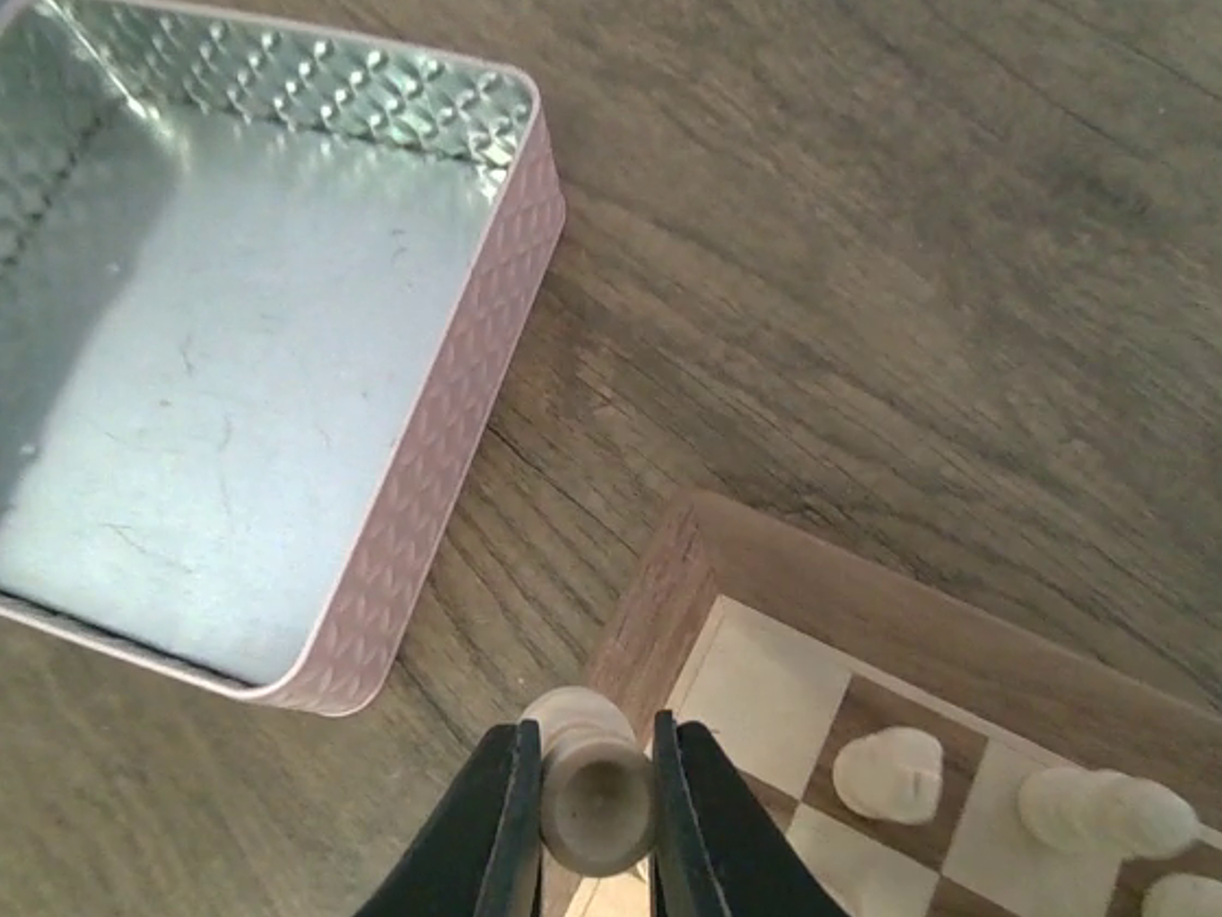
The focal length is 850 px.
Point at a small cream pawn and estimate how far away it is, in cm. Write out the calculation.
Pixel: (887, 773)
Edges: (887, 730), (887, 819)
Span in the image = 819 − 730 = 89 px
Physical span ≈ 1.6 cm
Distance = focal length × physical span ÷ span in the image = 850 × 1.6 ÷ 89 = 15.3 cm
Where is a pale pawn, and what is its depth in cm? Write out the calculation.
Pixel: (1081, 811)
Edges: (1105, 851), (1112, 770)
Span in the image = √((1112 − 1105)² + (851 − 770)²) = 81 px
Physical span ≈ 1.4 cm
Distance = focal length × physical span ÷ span in the image = 850 × 1.4 ÷ 81 = 14.7 cm
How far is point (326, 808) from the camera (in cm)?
21.5
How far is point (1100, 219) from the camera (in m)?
0.246
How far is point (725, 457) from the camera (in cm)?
23.4
